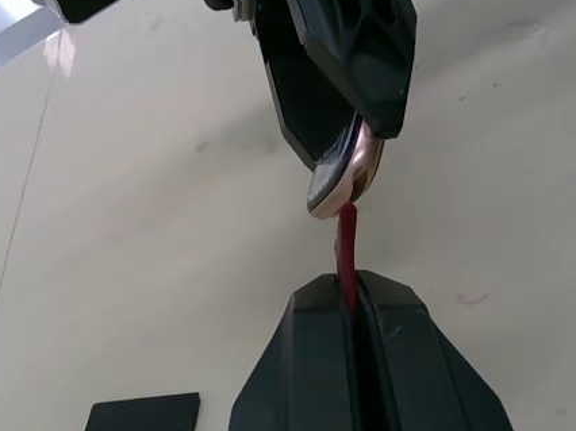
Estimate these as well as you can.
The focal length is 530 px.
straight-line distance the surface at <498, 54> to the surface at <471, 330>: 0.16 m.
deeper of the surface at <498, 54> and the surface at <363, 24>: The surface at <498, 54>.
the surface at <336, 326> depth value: 0.07 m.
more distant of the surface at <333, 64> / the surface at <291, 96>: The surface at <291, 96>.
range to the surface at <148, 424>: 0.22 m.
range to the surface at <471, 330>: 0.18 m.
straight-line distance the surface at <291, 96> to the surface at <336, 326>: 0.11 m.
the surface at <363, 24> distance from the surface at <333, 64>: 0.01 m.
